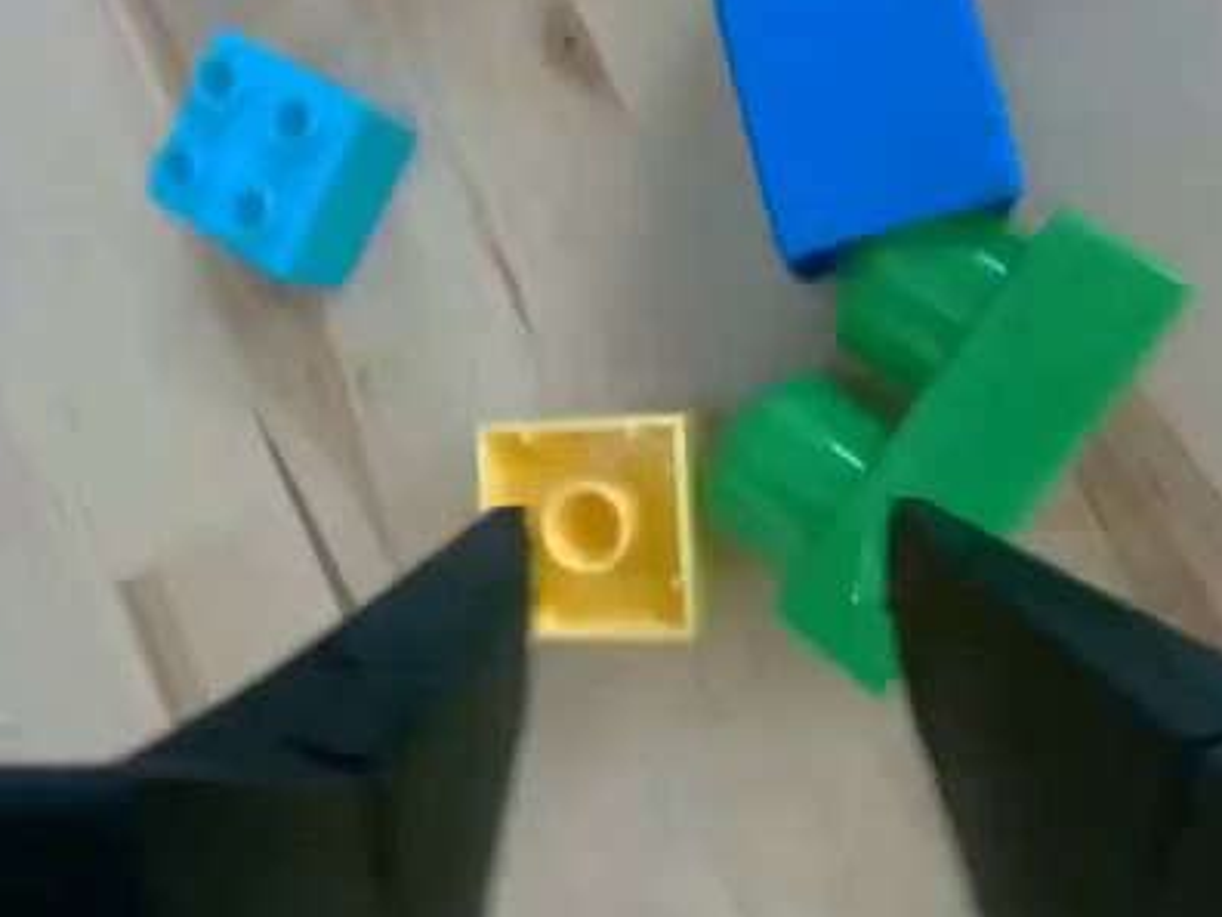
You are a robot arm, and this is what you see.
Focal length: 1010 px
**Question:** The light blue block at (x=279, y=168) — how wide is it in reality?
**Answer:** approx. 3.6 centimeters

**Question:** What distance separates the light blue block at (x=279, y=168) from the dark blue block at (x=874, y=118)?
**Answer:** approx. 9.6 centimeters

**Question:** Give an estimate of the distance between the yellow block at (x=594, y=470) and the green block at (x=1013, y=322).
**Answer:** approx. 6.1 centimeters

